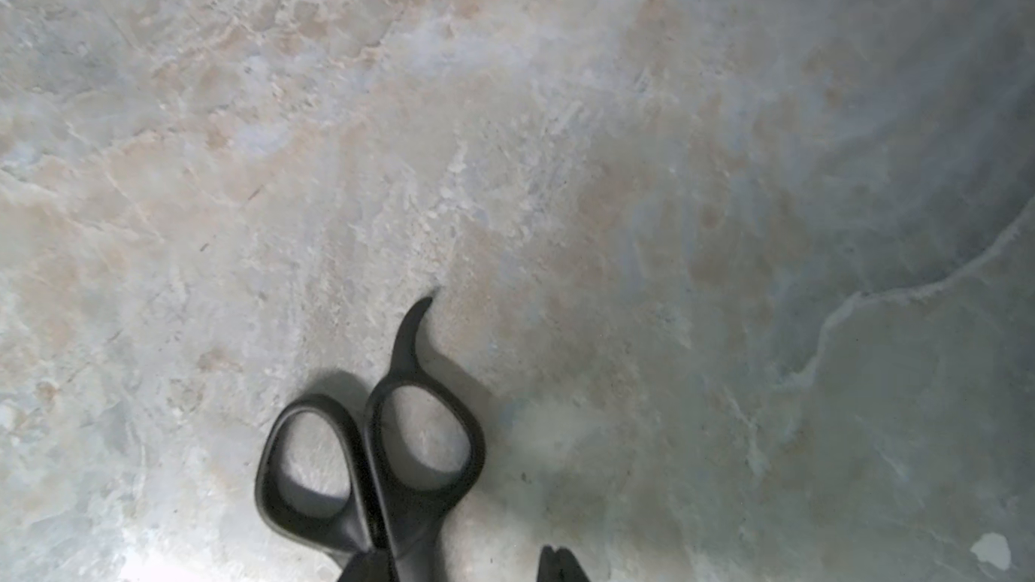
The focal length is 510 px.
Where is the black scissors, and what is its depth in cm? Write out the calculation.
Pixel: (391, 516)
Edges: (256, 499), (443, 519)
Apparent size = sqrt((443 - 256)^2 + (519 - 499)^2) = 188 px
Physical size: about 4.6 cm
Distance from the camera = focal length * physical size / apparent size = 510 * 4.6 / 188 = 12.5 cm
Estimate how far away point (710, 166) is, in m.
0.120
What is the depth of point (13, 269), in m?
0.127
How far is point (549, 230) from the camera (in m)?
0.121
